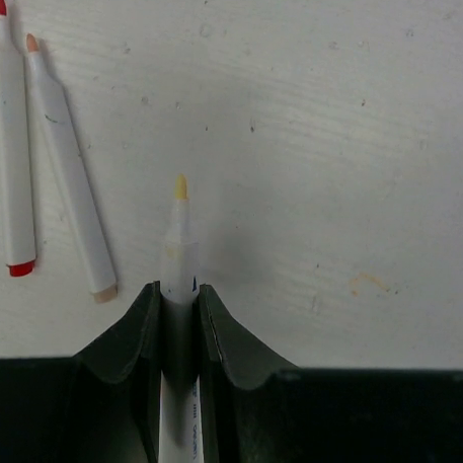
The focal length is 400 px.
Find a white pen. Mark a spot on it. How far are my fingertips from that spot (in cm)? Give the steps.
Where the fingertips would meet: pixel (179, 274), depth ≈ 14.9 cm
White pen: pixel (48, 93), depth ≈ 15.5 cm
Ahead = object depth − fingertip depth = 15.5 − 14.9 = 0.6 cm
Right of the fingertips ≈ -5.1 cm
Down from the fingertips ≈ -6.9 cm
Straight-line distance = √(ahead² + right² + down²) = √(0.6² + (-5.1)² + (-6.9)²) = 8.6 cm
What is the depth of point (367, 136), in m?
0.15
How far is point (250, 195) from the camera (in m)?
0.16
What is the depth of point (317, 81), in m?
0.15
